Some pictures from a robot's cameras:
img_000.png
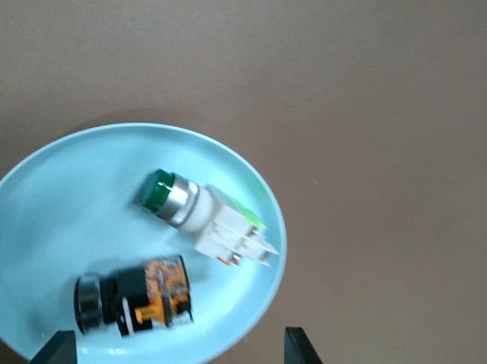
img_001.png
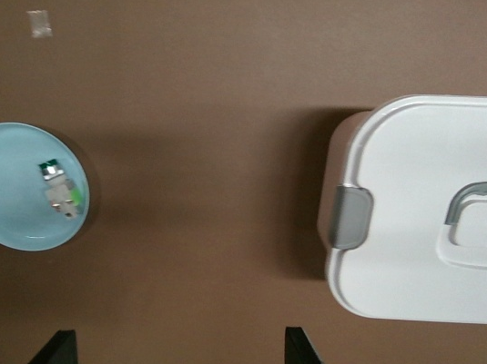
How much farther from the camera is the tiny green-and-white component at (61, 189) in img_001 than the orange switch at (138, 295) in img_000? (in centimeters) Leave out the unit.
26.1

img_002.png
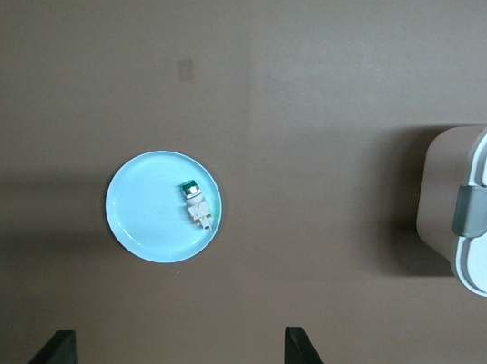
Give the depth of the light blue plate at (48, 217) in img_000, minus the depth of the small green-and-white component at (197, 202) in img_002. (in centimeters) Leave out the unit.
-34.7

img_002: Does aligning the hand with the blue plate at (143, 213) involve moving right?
No

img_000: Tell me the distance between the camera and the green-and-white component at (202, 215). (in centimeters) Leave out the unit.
19.4

